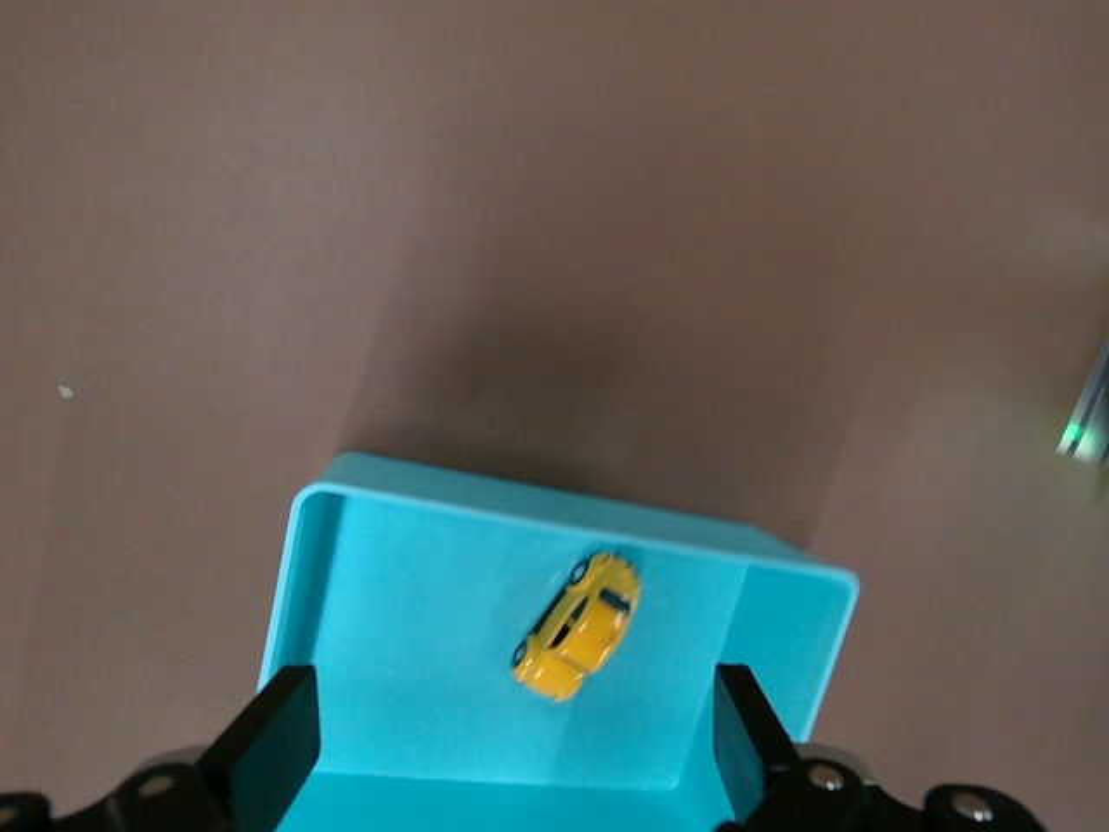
1. Need the yellow beetle car's length.
103 millimetres
2. Measured side to side, is the yellow beetle car larger than 80 millimetres?
Nope
